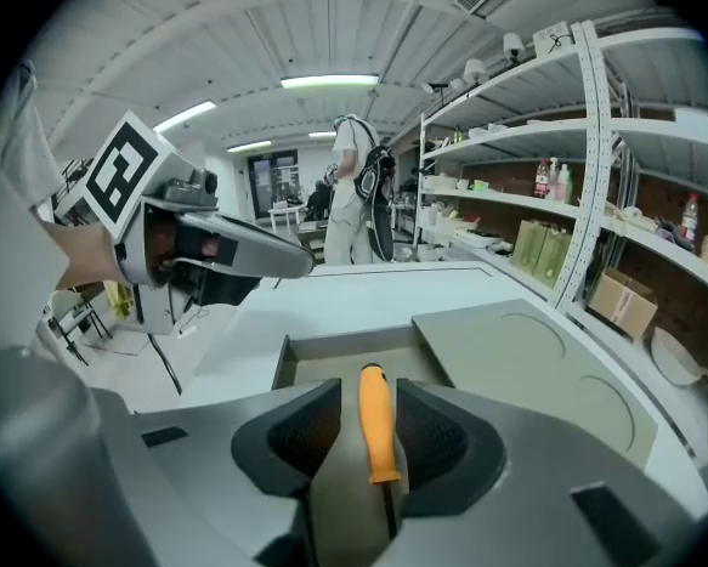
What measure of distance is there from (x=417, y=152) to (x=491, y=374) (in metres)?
3.20

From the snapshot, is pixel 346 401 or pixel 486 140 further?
pixel 486 140

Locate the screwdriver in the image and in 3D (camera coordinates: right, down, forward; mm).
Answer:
(377, 425), at (15, 101, 110)

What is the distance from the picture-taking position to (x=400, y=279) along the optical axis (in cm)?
38.0

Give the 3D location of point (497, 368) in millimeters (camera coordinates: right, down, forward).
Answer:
(116, 69, 116)

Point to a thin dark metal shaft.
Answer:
(388, 506)

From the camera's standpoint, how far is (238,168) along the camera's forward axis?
182.21 inches

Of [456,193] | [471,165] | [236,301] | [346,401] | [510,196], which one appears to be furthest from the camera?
[471,165]

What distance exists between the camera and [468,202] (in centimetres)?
199.4

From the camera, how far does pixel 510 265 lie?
0.91 m

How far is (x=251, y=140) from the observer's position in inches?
155.41

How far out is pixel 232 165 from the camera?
431.9 cm

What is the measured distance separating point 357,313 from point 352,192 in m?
1.13

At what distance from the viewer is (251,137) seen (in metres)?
3.86

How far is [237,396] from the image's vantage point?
15.6 centimetres

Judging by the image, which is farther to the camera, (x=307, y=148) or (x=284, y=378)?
(x=307, y=148)

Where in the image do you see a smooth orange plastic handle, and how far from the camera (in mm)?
[374, 400], 126 mm

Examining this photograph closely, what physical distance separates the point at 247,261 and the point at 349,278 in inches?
11.03

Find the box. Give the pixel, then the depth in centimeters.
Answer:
[330, 346], 18.8 centimeters

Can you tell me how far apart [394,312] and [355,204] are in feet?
3.66

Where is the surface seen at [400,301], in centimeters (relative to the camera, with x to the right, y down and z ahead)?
(7.9, 3.1, 30.7)
